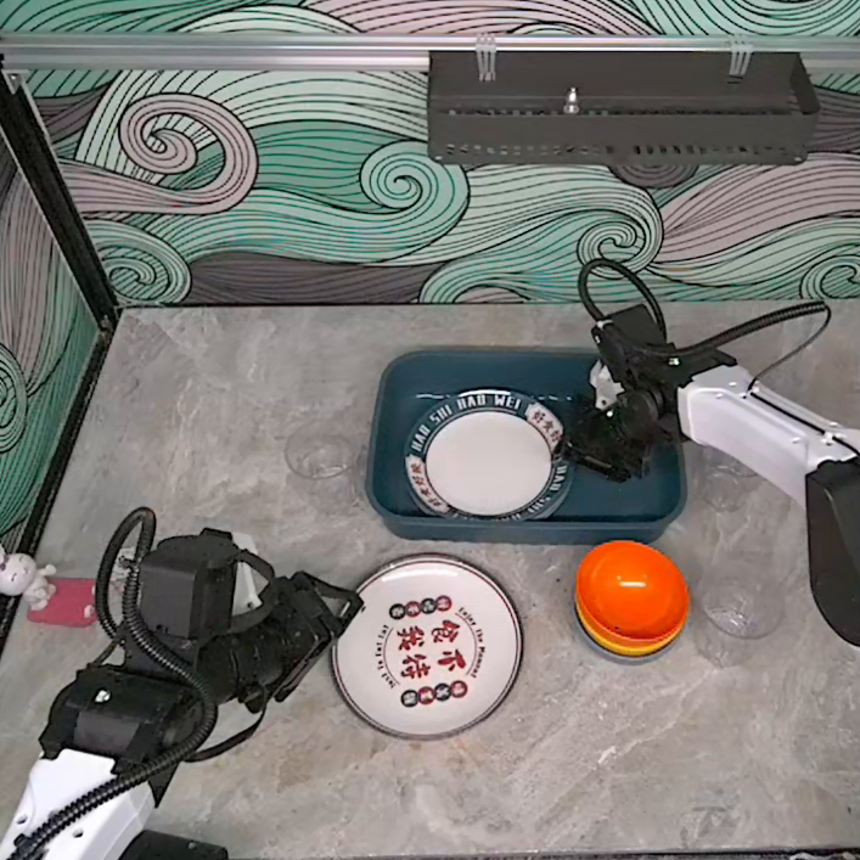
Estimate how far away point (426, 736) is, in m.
0.853
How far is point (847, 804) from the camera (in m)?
0.826
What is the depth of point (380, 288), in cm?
126.3
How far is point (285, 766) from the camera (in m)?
0.846
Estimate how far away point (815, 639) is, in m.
0.928
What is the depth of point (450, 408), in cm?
109.1
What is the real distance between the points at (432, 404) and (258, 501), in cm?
23.8
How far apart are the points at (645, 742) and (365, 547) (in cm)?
36.4
